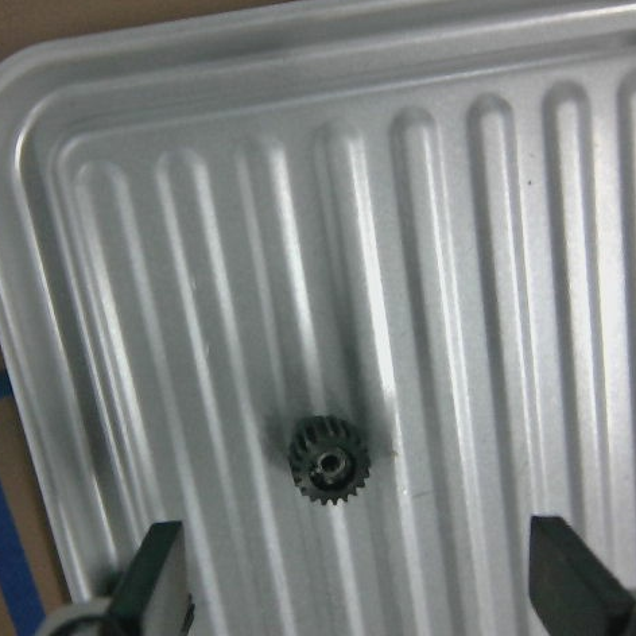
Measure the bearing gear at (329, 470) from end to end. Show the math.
Physical span ≈ 2.2 cm
Opposite edges: (329, 417), (329, 500)
Apparent span = 500 − 417 = 83 px
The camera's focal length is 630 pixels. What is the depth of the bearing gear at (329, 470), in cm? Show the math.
Depth = focal length × physical span ÷ apparent span = 630 × 2.2 ÷ 83 = 16.7 cm
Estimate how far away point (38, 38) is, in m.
0.152
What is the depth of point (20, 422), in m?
0.172
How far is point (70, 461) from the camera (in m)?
0.170
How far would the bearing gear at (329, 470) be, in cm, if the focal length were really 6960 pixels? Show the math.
Depth = focal length × physical span ÷ apparent span = 6960 × 2.2 ÷ 83 = 184.5 cm
